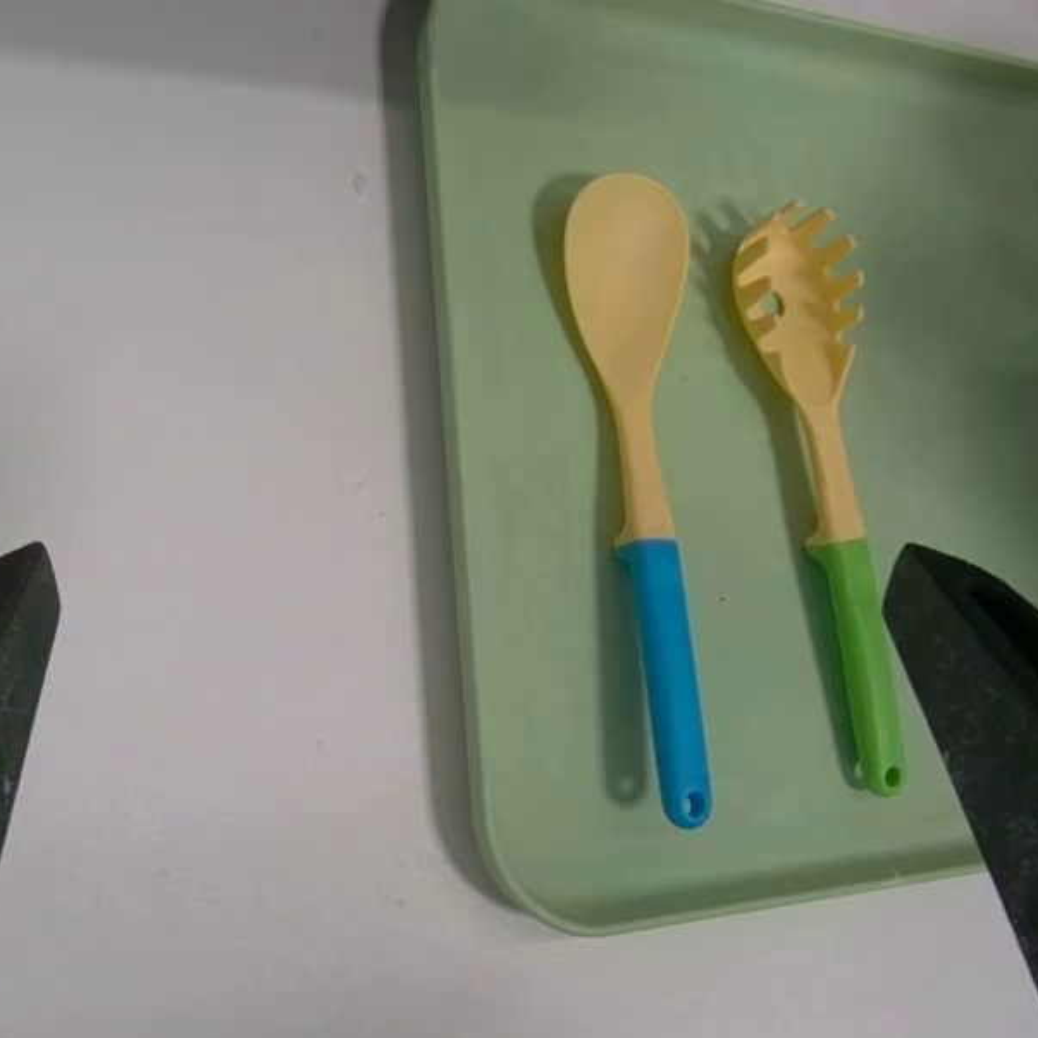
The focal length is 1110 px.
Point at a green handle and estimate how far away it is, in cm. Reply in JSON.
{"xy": [847, 565], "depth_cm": 32.3}
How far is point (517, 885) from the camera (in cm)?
27.9
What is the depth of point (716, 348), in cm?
33.0
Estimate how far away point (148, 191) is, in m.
0.275
